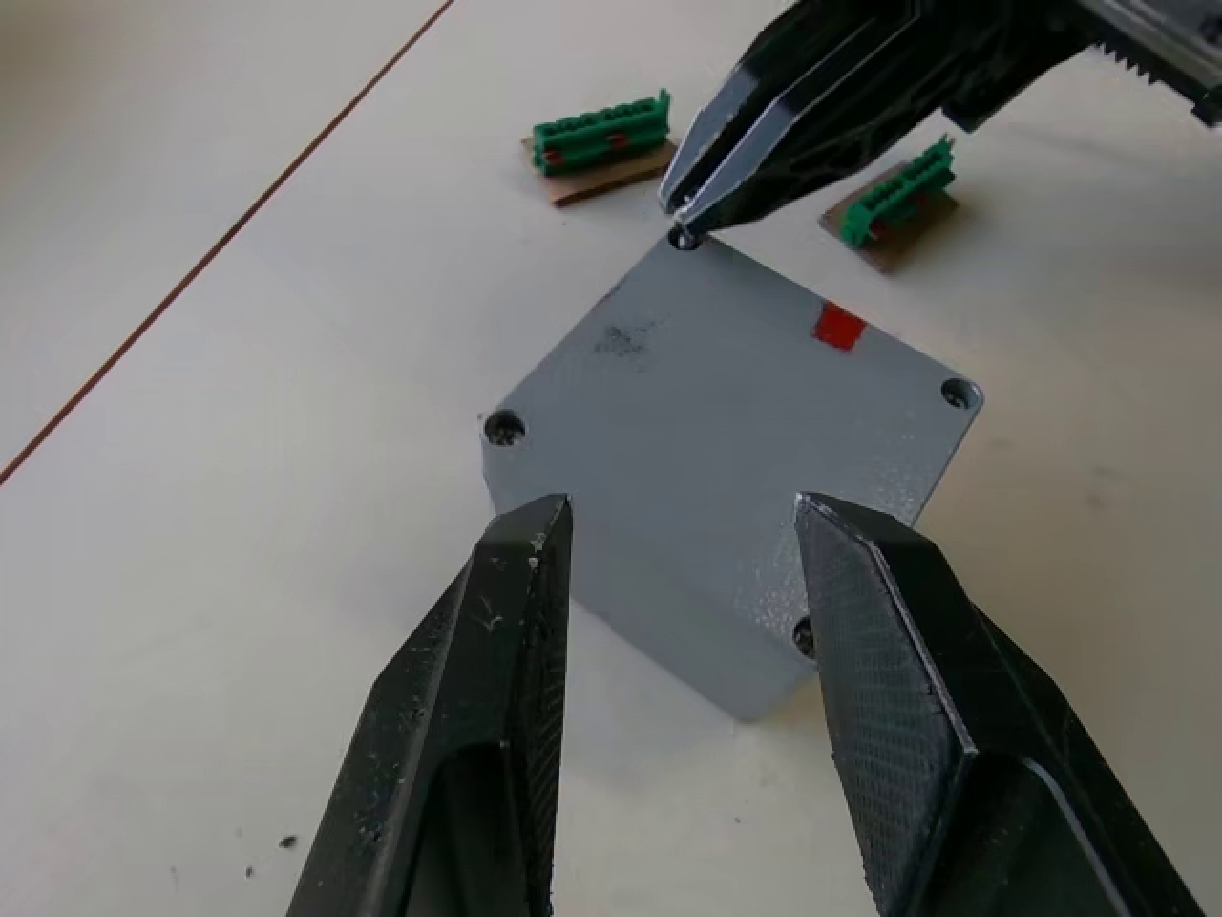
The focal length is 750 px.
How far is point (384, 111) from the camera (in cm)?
25.0
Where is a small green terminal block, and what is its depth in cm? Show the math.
Location: (617, 132)
Opposite edges: (533, 154), (668, 117)
Span in pixels = √((668 - 533)² + (154 - 117)²) = 140 px
Actual span ≈ 4.5 cm
Depth = focal length × actual span / span in pixels = 750 × 4.5 / 140 = 24.1 cm
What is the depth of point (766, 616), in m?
0.124
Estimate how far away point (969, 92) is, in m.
0.152
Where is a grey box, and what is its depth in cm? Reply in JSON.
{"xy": [694, 402], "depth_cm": 14.3}
